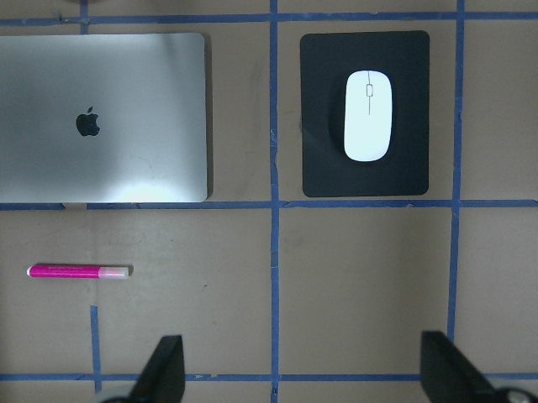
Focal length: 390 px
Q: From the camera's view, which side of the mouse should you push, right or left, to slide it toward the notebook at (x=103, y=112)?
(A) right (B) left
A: (A) right
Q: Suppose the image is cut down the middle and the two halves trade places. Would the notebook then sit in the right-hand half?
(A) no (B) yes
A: (B) yes
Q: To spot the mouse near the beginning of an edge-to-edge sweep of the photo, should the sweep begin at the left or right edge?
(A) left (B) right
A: (B) right
